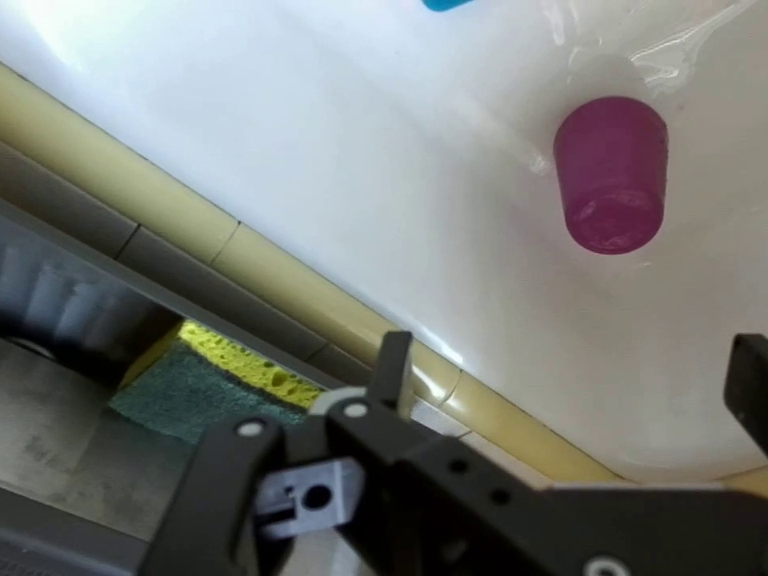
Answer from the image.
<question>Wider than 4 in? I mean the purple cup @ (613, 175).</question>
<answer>nope</answer>
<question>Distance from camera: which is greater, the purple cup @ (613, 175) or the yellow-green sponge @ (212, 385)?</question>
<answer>the purple cup</answer>
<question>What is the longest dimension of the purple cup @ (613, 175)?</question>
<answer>10.4 cm</answer>
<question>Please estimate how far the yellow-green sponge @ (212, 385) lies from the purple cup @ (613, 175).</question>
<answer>23.8 cm</answer>
